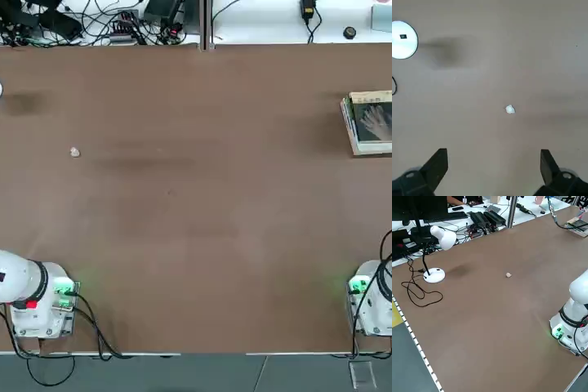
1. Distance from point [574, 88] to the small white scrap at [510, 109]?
Around 26.1 cm
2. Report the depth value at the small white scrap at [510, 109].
Around 61.0 cm
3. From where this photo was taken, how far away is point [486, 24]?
Around 59.2 cm
